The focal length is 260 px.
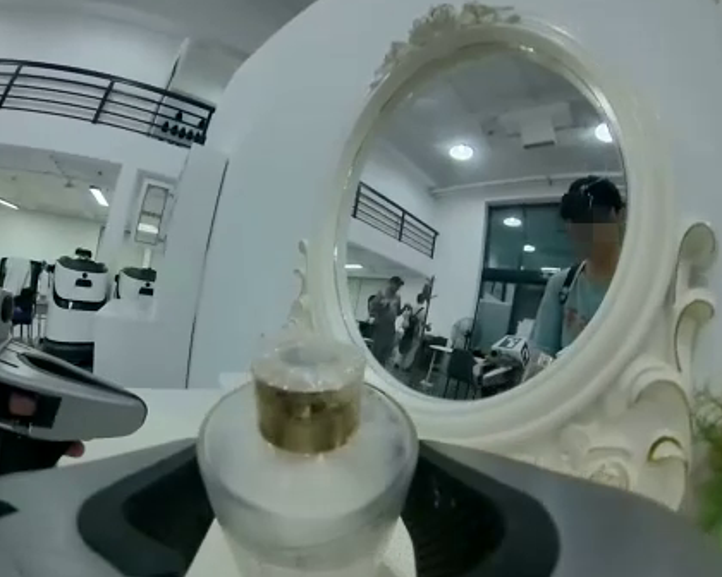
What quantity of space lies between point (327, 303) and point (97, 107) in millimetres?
4356

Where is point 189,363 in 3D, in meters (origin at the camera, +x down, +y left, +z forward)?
(0.478, 1.077, 1.376)

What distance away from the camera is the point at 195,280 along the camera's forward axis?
1.399 meters

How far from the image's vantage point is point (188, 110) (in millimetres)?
3083

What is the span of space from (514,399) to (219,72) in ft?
19.366

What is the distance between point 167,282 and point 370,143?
4.663 ft

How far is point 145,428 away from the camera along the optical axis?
1.018 ft

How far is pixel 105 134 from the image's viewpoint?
2024 mm

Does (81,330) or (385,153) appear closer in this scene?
(385,153)

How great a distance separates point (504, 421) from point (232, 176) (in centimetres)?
155.6

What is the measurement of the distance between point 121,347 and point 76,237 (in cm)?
431.6

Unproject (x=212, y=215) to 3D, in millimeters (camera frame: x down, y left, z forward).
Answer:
(-483, 923, 1444)

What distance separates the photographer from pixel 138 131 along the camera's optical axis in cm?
254.4

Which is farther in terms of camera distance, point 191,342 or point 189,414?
point 191,342

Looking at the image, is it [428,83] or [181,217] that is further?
[181,217]

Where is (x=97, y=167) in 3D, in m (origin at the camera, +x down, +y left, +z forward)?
(-1.771, 3.448, 2.234)

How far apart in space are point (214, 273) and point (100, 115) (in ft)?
11.592

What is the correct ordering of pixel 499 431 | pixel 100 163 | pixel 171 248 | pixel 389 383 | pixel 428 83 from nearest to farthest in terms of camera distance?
1. pixel 499 431
2. pixel 389 383
3. pixel 428 83
4. pixel 171 248
5. pixel 100 163

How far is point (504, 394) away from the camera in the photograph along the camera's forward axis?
0.817 ft

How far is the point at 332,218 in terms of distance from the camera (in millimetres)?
532

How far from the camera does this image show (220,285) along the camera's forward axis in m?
1.107

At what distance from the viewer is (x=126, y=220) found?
89.89 inches

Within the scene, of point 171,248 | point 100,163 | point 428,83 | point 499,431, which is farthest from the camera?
point 100,163
